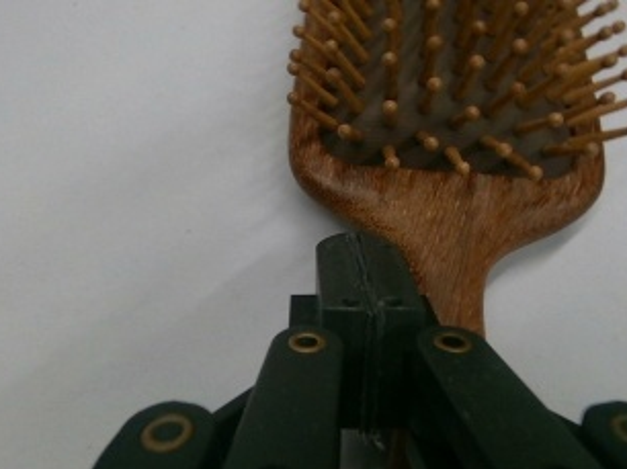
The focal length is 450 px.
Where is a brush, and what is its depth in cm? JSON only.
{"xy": [453, 97], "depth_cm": 9.5}
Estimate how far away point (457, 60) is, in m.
0.096
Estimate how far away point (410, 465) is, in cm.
7.3
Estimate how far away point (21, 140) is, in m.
0.137
